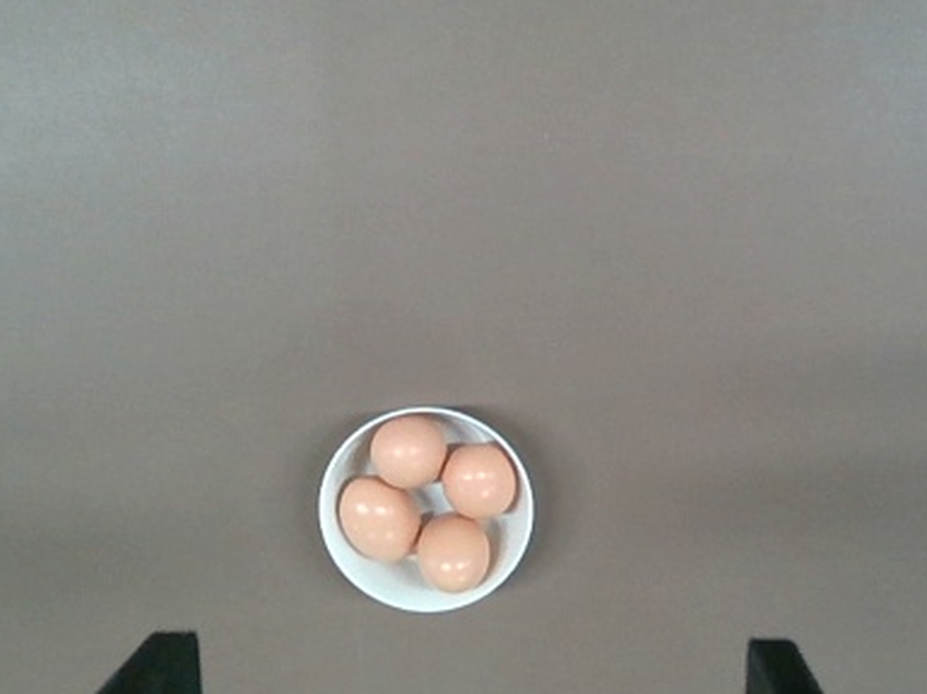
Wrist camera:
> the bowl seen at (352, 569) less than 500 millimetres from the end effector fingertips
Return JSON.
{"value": true}
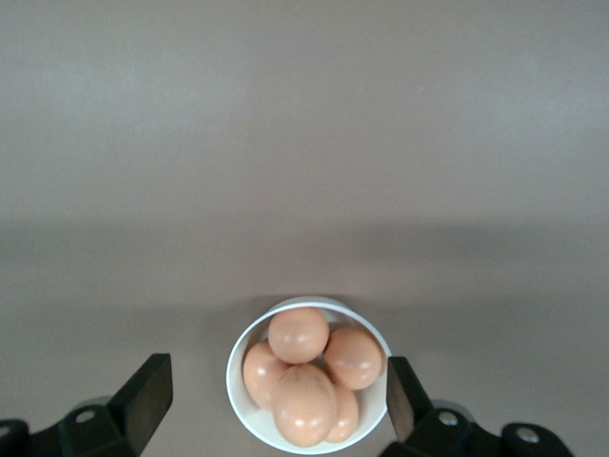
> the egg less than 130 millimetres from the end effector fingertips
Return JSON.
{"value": true}
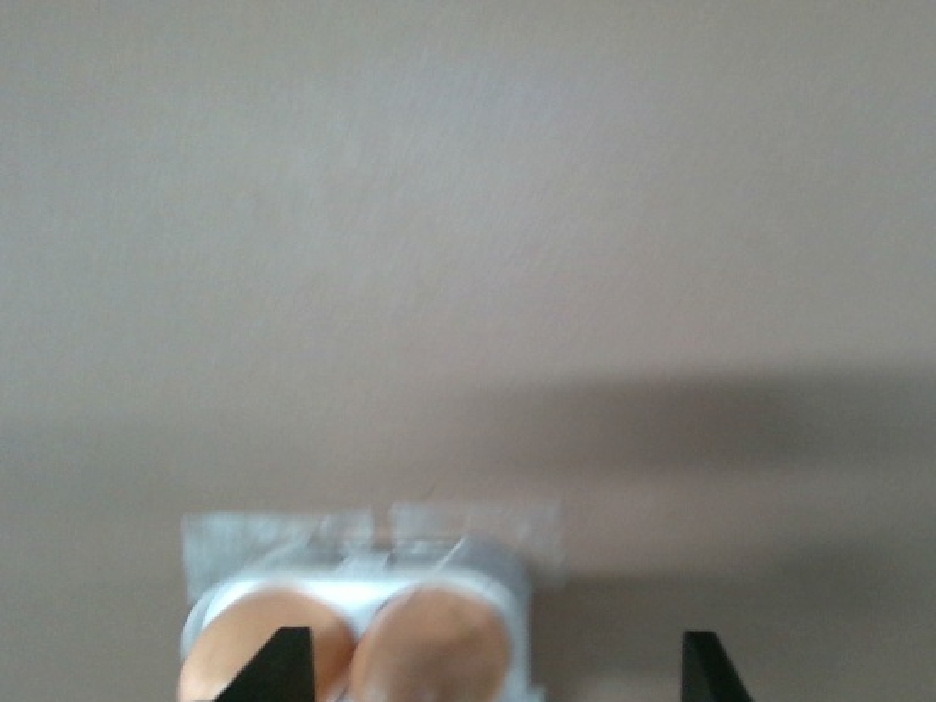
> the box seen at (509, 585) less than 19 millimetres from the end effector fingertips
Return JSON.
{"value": false}
